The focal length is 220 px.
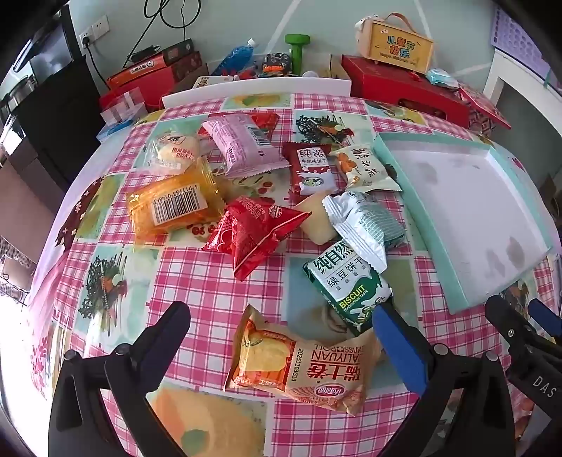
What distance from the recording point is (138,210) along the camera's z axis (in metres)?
0.170

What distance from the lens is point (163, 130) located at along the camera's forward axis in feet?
0.983

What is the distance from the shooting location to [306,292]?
173mm

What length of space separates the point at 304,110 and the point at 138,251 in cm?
30.8

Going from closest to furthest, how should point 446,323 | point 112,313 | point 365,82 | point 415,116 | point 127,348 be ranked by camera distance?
1. point 127,348
2. point 446,323
3. point 112,313
4. point 415,116
5. point 365,82

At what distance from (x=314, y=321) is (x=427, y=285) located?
0.113 meters

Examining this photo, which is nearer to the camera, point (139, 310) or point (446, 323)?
point (446, 323)

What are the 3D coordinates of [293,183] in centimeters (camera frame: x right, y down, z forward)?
(1.3, -5.7, 20.6)

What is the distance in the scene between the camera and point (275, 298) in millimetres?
172

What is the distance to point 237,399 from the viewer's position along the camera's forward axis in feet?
0.428

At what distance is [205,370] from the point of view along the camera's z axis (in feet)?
0.468

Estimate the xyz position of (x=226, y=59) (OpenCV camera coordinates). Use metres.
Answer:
(-0.159, -0.536, 0.452)

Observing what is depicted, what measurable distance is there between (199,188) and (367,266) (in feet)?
0.514

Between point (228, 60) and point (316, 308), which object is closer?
point (316, 308)

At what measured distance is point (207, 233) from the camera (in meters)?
0.205

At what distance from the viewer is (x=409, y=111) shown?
0.983 feet

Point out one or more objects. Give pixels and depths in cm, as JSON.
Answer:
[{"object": "tablecloth", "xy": [197, 281], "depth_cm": 18.1}, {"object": "swiss-roll pack", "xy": [298, 361], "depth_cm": 11.3}]

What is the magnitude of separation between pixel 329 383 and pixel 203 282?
13.1 centimetres
